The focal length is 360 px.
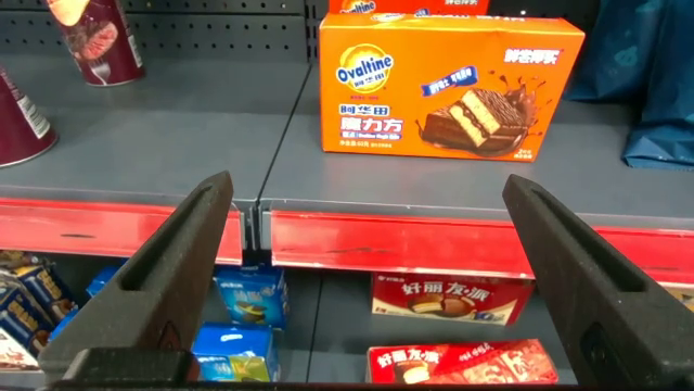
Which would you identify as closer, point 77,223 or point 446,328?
point 77,223

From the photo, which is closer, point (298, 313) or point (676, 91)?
point (676, 91)

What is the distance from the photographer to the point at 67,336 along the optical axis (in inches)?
2.50

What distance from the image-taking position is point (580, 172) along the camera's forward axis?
0.279 m

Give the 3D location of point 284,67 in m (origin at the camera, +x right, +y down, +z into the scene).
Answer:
(-0.079, -0.163, 0.454)

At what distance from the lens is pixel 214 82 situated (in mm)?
421

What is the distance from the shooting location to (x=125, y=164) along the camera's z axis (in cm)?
29.2

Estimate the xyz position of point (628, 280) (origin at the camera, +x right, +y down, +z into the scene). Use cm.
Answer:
(6.4, 1.9, 7.9)

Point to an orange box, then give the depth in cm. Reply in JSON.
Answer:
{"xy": [445, 88], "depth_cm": 26.0}

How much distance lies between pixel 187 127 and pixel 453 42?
0.249m

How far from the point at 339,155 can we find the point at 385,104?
5.7 centimetres

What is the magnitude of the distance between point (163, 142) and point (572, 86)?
1.388 ft

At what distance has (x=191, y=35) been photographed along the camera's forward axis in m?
0.471

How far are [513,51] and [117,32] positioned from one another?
0.410m

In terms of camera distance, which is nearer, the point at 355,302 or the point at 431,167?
the point at 431,167

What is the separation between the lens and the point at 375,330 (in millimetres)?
626

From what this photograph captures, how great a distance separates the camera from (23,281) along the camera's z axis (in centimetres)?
52.7

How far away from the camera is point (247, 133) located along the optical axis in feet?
1.079
